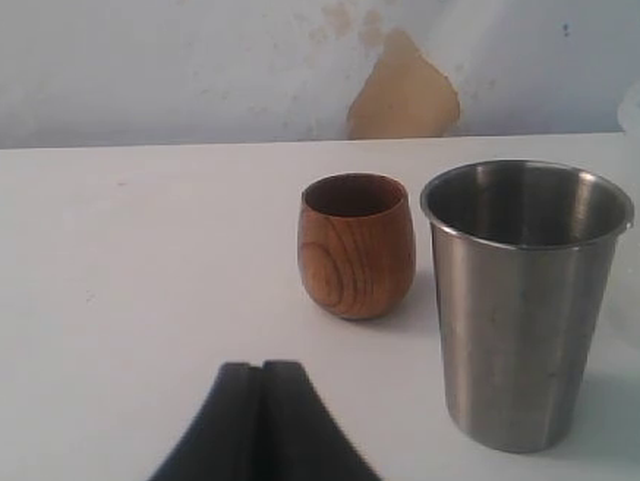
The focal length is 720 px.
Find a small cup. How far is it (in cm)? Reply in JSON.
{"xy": [356, 250], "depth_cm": 42.1}
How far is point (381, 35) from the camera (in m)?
0.70
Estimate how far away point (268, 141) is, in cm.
76.6
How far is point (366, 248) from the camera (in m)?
0.42
